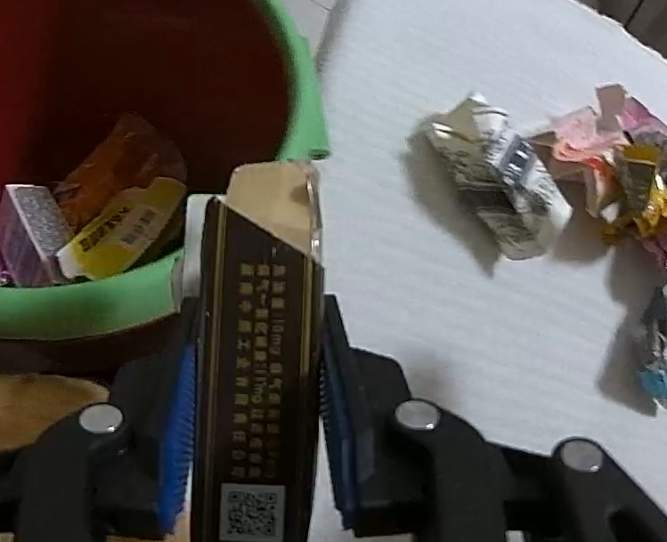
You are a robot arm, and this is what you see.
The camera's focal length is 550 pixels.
[INFO] z offset the green bin at x=79, y=312 from the dark cigarette pack at x=262, y=366: 3 in
[INFO] the green bin at x=79, y=312 distance from the dark cigarette pack at x=262, y=366: 4 in
[INFO] pixel x=385, y=458 vs pixel x=567, y=357 farther: pixel x=567, y=357
